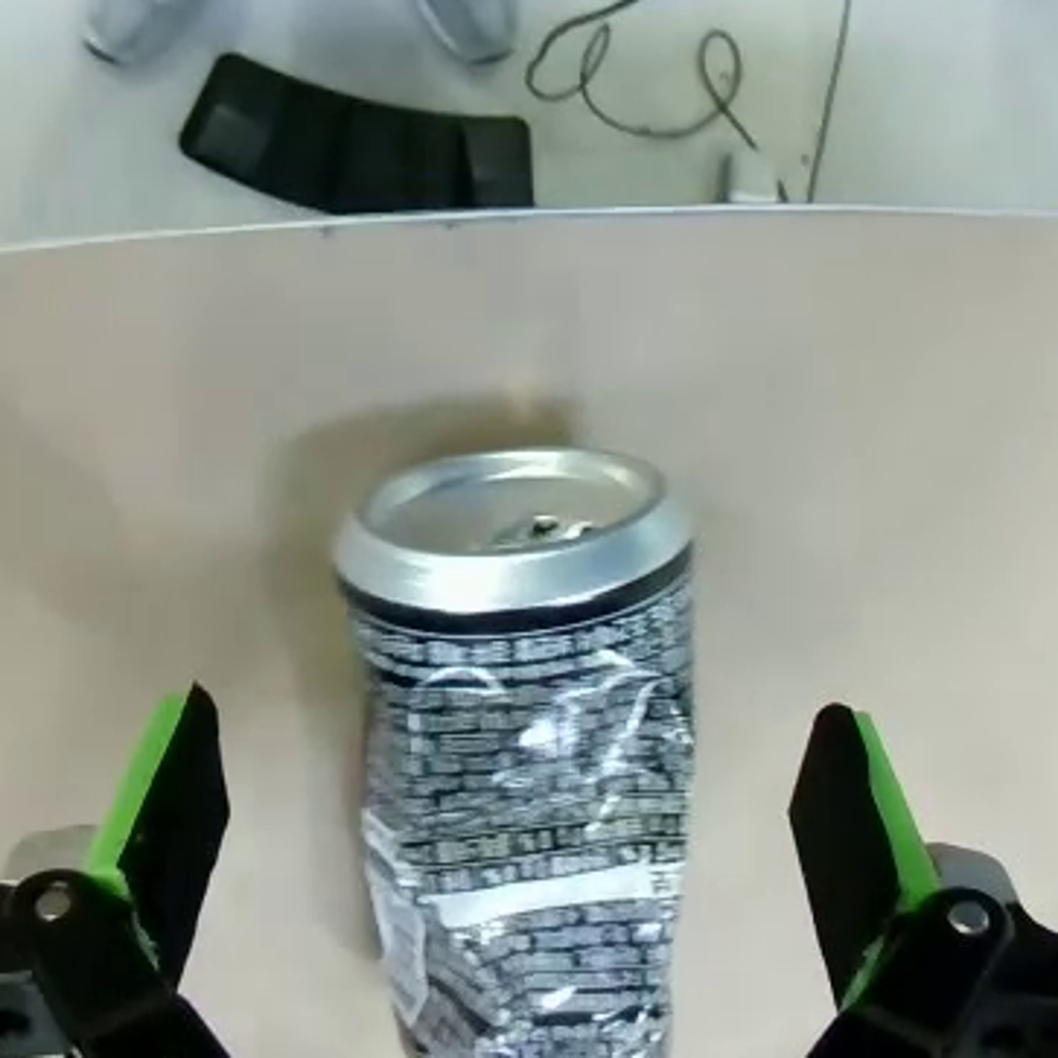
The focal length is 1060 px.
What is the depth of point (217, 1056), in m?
0.077
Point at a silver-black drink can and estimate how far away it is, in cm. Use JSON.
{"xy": [514, 581], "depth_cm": 13.1}
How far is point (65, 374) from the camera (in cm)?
14.7
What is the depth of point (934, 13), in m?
1.084
